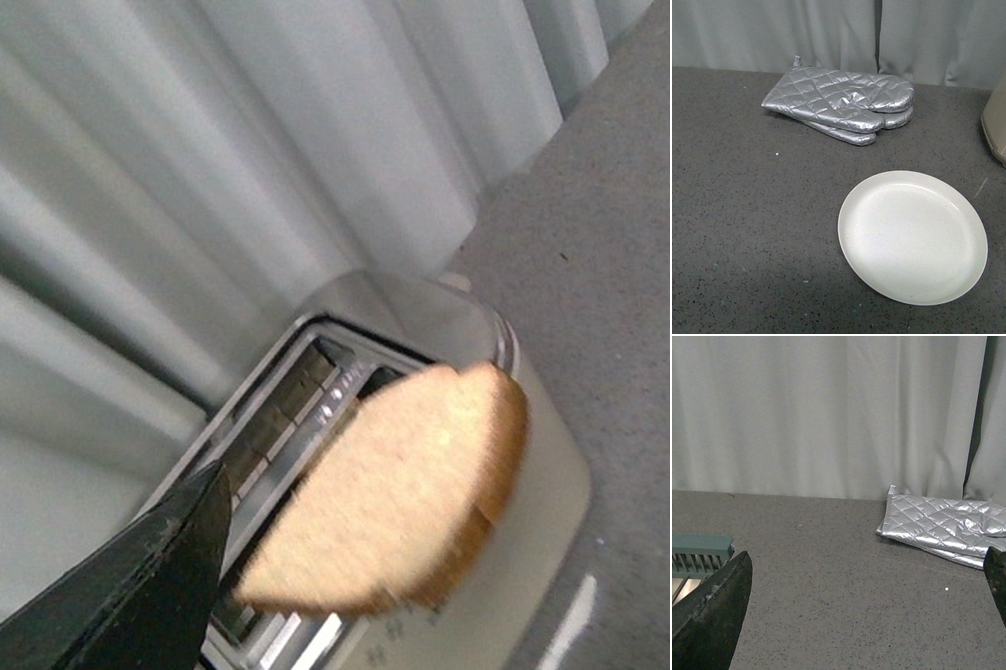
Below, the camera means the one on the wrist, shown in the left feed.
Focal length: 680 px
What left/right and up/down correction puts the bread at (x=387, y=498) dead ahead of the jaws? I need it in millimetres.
left 27, down 110
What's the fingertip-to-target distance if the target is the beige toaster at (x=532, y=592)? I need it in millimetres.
326
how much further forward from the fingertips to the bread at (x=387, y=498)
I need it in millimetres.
109
